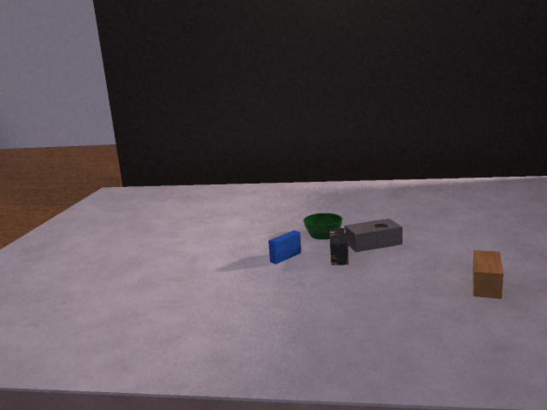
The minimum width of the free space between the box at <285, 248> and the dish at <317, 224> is 0.052 m.
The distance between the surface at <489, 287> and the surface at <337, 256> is 0.230 m.
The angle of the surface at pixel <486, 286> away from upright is 0 deg.
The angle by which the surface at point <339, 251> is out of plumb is 0 deg.
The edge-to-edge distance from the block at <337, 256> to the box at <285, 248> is 0.049 m.
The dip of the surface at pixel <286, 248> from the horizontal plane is 90 deg.
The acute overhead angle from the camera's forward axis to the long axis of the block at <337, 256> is 6 deg.
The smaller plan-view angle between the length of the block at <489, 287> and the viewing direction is 20 deg.
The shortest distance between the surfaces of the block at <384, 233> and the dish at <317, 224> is 0.020 m.
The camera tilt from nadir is 72 deg.
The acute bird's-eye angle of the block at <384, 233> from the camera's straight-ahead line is 77 deg.
